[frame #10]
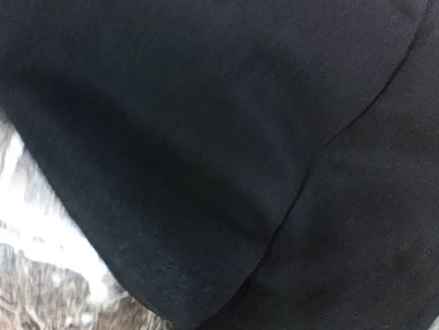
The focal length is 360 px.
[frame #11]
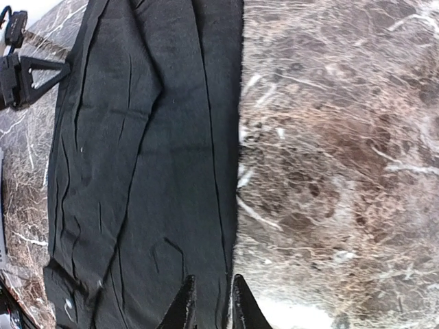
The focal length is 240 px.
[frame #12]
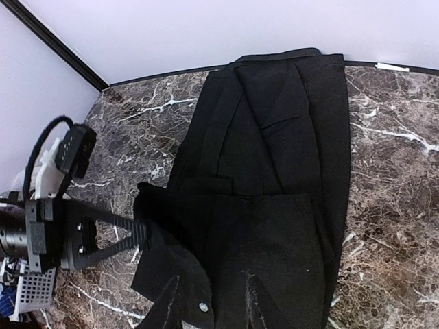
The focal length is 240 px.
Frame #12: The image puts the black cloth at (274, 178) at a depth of 28.8 centimetres.
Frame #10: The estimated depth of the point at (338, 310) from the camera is 12.6 centimetres.
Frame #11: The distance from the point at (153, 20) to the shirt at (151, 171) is 16.8 centimetres.
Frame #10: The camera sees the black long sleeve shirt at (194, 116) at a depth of 11.3 centimetres.
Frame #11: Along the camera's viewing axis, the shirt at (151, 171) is 20.0 centimetres out.
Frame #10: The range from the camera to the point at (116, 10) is 10.7 centimetres.
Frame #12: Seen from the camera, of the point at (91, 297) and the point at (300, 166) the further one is the point at (91, 297).
